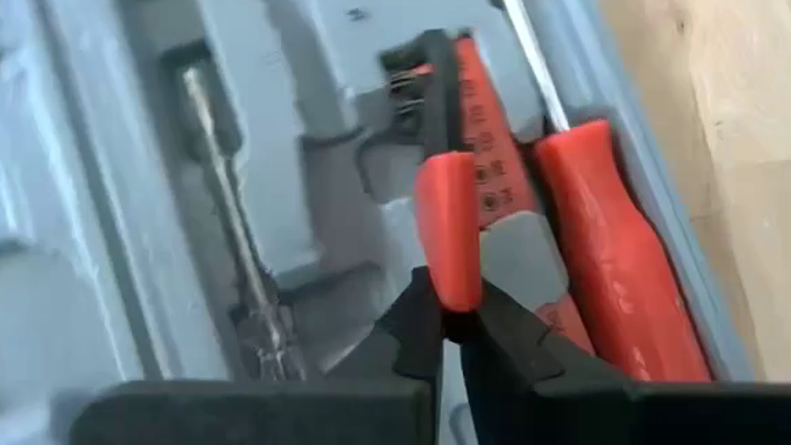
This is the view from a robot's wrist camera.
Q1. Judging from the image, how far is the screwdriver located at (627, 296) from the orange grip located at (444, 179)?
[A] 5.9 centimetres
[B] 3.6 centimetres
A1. [A]

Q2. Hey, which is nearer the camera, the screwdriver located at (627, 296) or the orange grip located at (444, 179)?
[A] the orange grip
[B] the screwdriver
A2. [A]

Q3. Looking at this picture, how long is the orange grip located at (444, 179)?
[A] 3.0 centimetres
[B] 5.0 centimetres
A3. [A]

